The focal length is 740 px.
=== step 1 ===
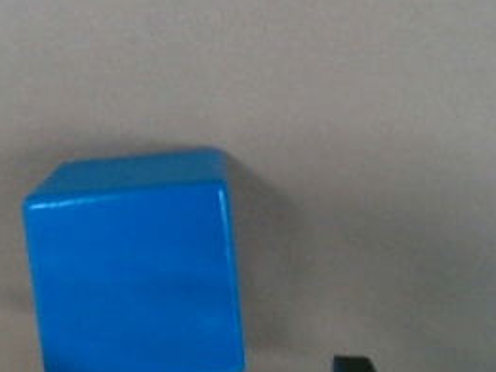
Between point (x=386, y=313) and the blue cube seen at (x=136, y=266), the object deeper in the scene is point (x=386, y=313).
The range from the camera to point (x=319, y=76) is 22.0 centimetres.
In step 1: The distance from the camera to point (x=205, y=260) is 17.9 centimetres.
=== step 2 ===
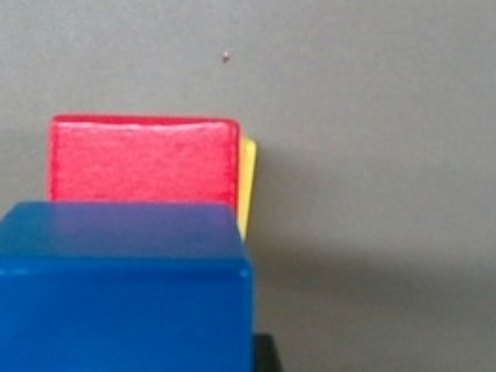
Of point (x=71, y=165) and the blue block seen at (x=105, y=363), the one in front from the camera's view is the blue block seen at (x=105, y=363).
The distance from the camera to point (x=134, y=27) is 28.3 centimetres.
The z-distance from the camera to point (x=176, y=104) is 28.7 centimetres.
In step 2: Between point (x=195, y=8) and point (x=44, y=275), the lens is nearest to point (x=44, y=275).
